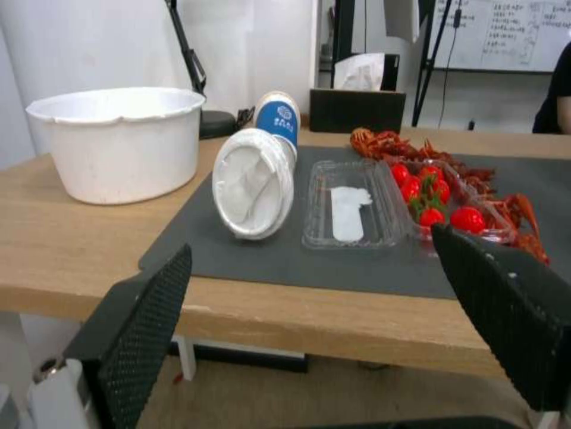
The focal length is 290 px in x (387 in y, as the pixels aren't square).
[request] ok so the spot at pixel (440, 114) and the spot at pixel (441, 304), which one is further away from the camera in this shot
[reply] the spot at pixel (440, 114)
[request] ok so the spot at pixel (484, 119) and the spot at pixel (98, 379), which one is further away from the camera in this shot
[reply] the spot at pixel (484, 119)
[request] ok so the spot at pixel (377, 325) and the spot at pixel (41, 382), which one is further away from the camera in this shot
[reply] the spot at pixel (377, 325)
